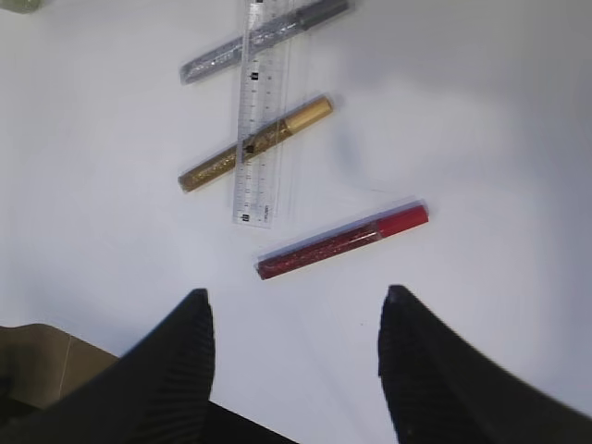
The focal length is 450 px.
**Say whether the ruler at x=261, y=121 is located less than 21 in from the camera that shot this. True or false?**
true

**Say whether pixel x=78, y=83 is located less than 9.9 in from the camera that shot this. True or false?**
false

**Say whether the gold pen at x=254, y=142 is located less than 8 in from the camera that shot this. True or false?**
false

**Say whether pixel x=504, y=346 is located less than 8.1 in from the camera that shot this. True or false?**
false

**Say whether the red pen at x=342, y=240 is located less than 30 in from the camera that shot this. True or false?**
true

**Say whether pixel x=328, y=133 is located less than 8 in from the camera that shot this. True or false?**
false

